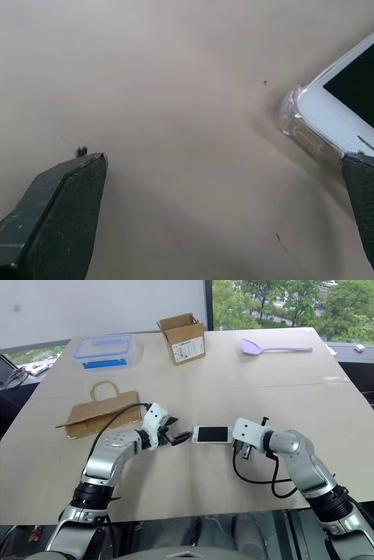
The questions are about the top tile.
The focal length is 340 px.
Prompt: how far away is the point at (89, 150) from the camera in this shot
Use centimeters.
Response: About 10.6 centimeters.

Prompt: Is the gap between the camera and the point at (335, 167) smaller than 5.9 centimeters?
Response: No.

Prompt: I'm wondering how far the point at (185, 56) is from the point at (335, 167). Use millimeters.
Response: About 67 millimeters.

